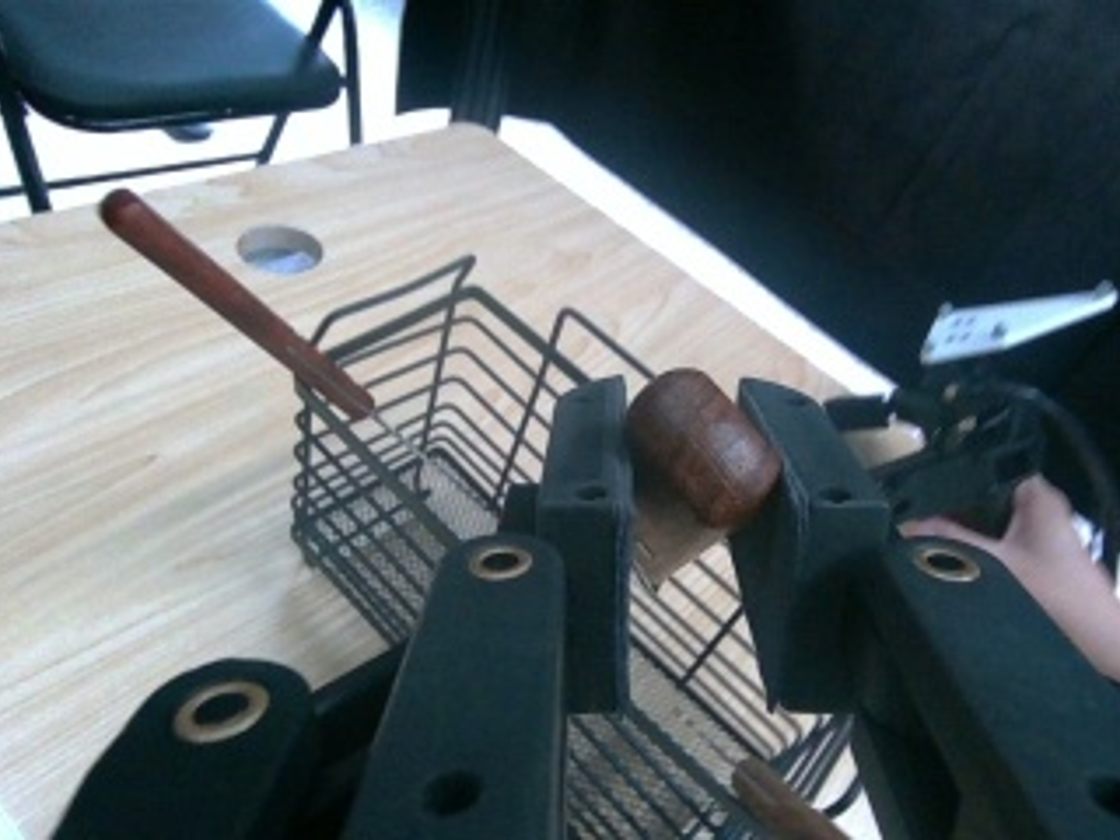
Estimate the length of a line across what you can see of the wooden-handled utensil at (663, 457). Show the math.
Actual span ≈ 1.9 cm
Endpoints: (627, 414), (727, 535)
Span in the image = √((727 - 627)² + (535 - 414)²) = 157 px
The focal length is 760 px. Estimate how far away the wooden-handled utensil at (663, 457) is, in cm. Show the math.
Distance from the camera = focal length × actual span / span in the image = 760 × 1.9 / 157 = 9.2 cm
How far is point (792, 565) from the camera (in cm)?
7.8
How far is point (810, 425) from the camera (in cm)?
9.5
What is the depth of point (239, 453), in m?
0.362
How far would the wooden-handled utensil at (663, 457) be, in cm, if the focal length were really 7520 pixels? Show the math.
Distance from the camera = focal length × actual span / span in the image = 7520 × 1.9 / 157 = 91.0 cm
